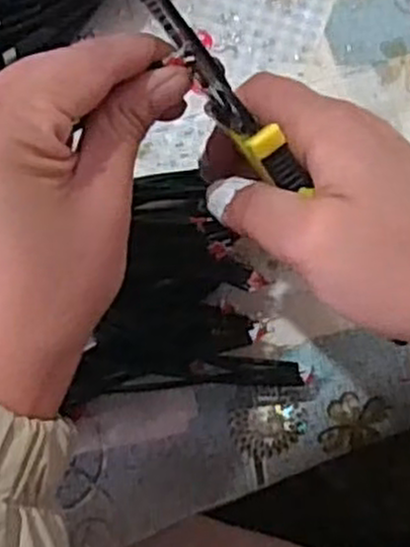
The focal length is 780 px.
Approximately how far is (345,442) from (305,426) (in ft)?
0.073

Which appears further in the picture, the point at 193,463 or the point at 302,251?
the point at 193,463

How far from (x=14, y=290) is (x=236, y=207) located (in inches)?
3.38

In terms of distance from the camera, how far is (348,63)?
40.8 centimetres

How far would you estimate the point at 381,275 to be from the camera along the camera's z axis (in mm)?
246

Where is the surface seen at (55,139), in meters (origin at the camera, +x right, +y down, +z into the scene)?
(-0.044, -0.040, 0.228)

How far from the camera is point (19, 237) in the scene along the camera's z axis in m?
0.227

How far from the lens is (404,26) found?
0.416 m

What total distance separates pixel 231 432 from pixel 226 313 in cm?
5.3

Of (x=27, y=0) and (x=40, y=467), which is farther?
(x=27, y=0)

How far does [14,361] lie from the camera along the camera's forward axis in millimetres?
239

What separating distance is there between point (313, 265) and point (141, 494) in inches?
6.09

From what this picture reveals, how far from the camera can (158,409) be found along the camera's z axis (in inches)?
14.10

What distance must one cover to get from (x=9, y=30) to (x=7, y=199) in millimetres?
182

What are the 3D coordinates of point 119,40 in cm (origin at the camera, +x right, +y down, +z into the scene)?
(-2.8, -7.6, 24.9)

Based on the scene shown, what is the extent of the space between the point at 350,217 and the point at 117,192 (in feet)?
0.244

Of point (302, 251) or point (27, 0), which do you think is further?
point (27, 0)

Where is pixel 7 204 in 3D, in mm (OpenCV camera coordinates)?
(-56, -20, 224)

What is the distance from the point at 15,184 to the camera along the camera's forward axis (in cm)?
22.3

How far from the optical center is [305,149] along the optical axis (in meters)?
0.266

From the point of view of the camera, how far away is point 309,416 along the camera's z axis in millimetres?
362
